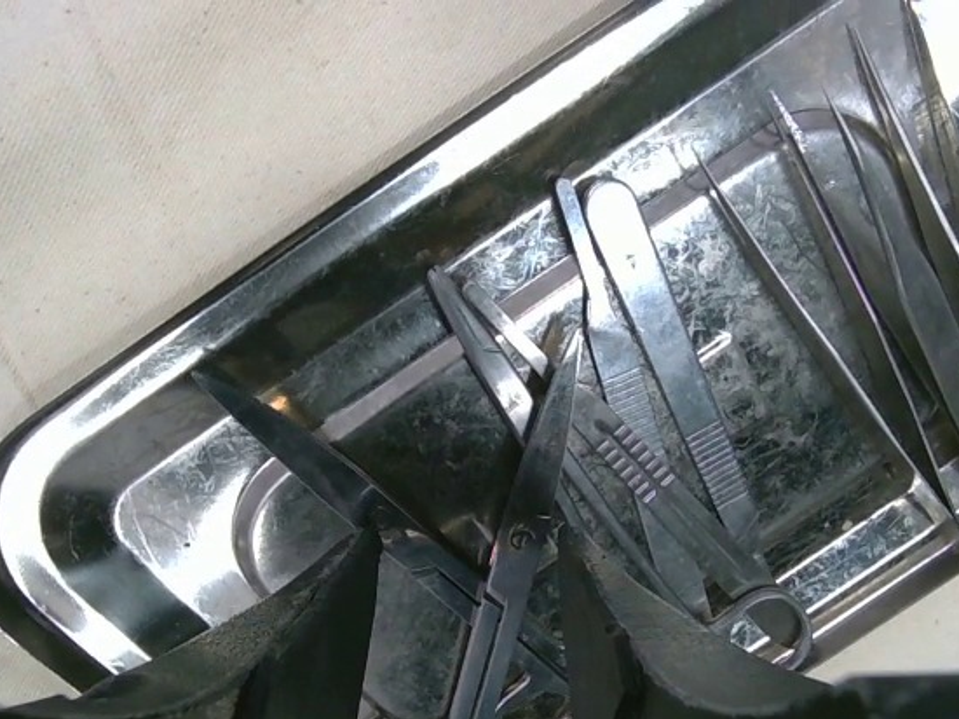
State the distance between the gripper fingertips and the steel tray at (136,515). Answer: 2.8 in
